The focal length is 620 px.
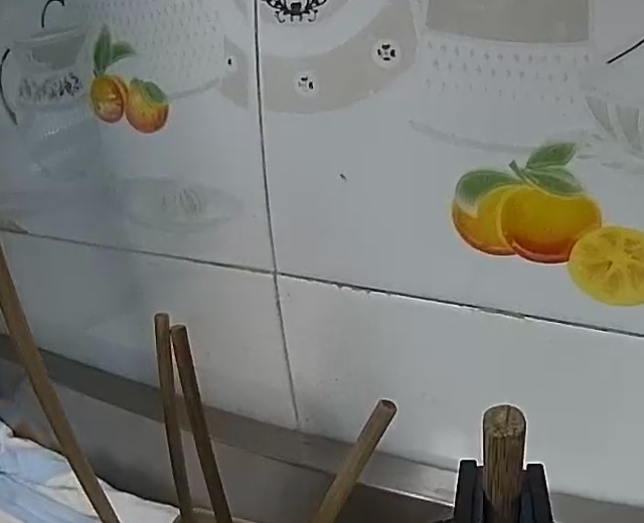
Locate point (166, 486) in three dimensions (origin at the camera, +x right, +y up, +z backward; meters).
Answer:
(-0.125, -0.163, -0.440)

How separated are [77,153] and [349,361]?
0.718ft

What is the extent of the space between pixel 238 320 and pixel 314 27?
0.175 meters

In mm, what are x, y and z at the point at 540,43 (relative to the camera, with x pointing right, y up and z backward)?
(81, 87, -221)

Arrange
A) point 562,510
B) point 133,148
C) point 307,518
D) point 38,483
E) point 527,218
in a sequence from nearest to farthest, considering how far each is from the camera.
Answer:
point 527,218, point 562,510, point 133,148, point 307,518, point 38,483

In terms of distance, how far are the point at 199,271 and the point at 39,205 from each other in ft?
0.509

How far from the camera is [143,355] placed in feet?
1.408

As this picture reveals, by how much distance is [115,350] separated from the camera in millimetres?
445

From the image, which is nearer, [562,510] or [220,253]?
[562,510]

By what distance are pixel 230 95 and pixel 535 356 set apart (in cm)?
19.8

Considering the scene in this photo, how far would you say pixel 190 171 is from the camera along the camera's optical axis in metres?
0.335

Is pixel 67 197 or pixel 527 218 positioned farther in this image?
pixel 67 197

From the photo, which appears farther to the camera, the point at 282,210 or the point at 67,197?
the point at 67,197

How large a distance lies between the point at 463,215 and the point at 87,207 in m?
0.254

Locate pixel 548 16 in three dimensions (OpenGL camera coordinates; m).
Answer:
(0.082, 0.097, -0.215)

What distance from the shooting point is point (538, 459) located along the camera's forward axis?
11.96 inches

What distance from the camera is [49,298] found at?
0.462 m

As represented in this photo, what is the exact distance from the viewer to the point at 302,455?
14.28 inches

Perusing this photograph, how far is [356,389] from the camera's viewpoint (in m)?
0.344

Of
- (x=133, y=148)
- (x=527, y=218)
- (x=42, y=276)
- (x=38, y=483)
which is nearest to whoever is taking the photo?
(x=527, y=218)

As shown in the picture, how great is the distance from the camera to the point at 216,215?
1.112ft

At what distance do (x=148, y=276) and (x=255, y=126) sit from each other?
5.42 inches

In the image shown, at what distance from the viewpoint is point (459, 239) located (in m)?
0.275
